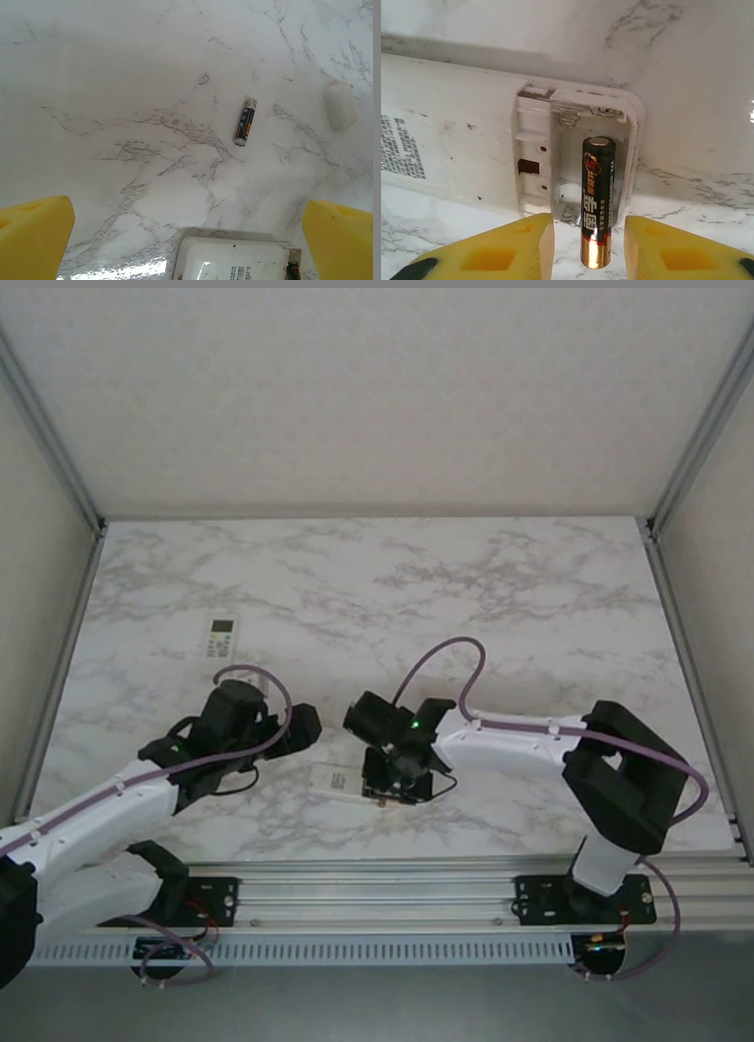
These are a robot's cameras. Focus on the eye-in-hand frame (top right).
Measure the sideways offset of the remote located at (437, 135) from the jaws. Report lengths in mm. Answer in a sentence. Laterally, the remote located at (437, 135) lies away from the gripper tips by 48 millimetres left.
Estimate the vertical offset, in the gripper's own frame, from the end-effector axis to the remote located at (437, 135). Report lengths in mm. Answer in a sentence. Measured in the wrist cam image, the remote located at (437, 135)'s vertical distance from the end effector's aim line is 27 millimetres up.
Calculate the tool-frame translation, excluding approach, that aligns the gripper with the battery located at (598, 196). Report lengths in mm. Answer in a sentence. To center the battery located at (598, 196) on the tool axis, the gripper moves 3 millimetres right and 12 millimetres up.
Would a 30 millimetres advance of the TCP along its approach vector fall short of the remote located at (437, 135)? No
